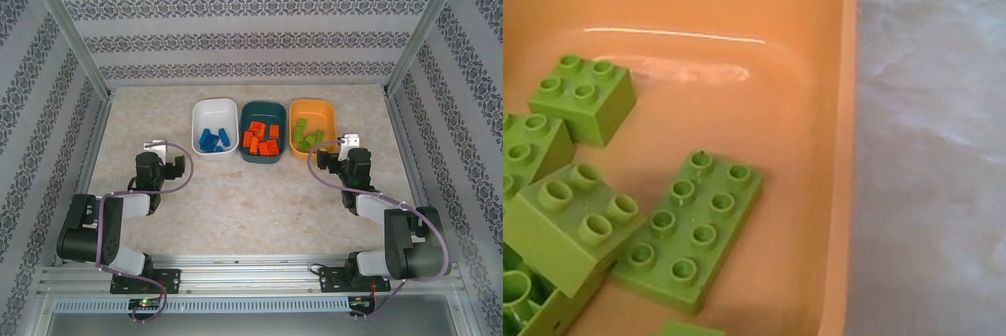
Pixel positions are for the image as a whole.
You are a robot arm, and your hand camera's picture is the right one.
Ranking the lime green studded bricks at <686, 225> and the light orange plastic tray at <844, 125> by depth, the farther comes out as the lime green studded bricks.
